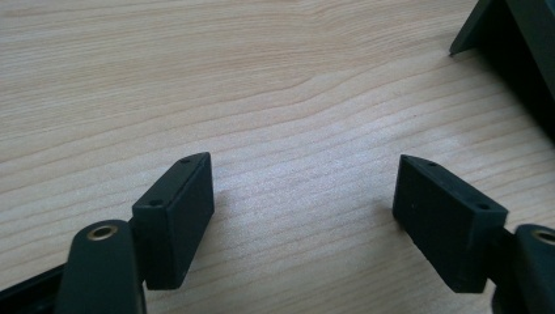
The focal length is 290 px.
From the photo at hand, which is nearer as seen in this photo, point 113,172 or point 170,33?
point 113,172

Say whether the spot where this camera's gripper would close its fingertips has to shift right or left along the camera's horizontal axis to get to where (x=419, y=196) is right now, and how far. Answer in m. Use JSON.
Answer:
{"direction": "right", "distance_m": 0.030}

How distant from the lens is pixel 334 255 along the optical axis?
0.099 metres

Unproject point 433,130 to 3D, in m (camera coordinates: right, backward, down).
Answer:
(0.068, -0.124, -0.012)

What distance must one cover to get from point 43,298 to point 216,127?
0.080 metres

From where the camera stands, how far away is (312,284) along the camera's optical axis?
0.309 ft

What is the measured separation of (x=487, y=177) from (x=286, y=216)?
8.3cm

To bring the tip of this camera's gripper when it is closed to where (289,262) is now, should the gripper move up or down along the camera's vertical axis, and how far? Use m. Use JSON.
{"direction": "down", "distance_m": 0.029}

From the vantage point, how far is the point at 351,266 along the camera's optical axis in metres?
0.097

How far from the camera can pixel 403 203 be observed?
8.6 cm

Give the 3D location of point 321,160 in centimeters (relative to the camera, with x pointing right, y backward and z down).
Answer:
(1.8, -11.7, 0.1)

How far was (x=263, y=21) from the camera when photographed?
0.158m

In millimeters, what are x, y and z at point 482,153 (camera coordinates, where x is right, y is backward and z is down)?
(86, -118, -1)

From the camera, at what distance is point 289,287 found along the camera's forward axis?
94 millimetres

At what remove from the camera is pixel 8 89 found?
13.3 cm

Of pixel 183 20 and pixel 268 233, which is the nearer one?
pixel 268 233

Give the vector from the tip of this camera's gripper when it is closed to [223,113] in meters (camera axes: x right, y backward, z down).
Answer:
(-0.034, -0.014, -0.027)

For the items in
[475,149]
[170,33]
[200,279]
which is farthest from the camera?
[170,33]

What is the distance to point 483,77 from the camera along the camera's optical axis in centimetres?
13.8

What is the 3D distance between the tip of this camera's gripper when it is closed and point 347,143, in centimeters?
2.5

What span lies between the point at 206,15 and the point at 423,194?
14.7 centimetres

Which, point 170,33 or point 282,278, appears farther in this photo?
point 170,33

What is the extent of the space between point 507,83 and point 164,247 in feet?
0.539

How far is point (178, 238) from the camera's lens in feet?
0.224

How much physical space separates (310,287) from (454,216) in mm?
51

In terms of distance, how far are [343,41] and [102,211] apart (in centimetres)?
13.7

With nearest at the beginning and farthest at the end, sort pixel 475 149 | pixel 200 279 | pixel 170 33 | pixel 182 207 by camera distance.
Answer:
pixel 182 207
pixel 200 279
pixel 475 149
pixel 170 33
